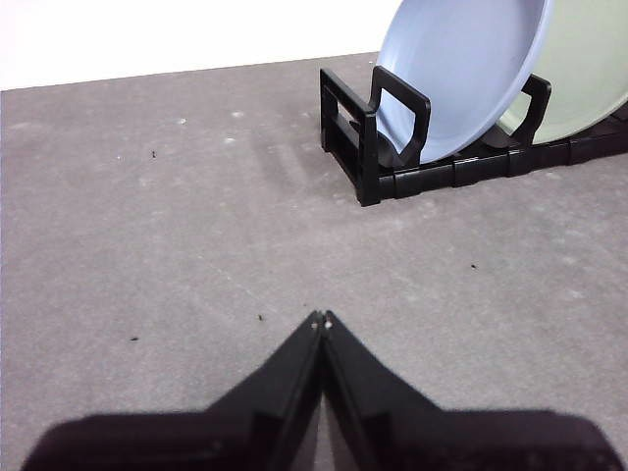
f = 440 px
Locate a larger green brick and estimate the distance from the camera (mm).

The camera can't see the larger green brick from here.

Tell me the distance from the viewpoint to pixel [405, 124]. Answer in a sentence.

The image puts pixel [405, 124] at a depth of 426 mm.

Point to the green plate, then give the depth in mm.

[589, 79], 385 mm

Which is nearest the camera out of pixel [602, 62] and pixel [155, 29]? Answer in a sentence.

Of pixel [602, 62] and pixel [155, 29], the shallower in depth is pixel [602, 62].

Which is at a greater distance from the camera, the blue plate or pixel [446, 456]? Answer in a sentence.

When the blue plate and pixel [446, 456] are compared by camera distance, the farther is the blue plate.

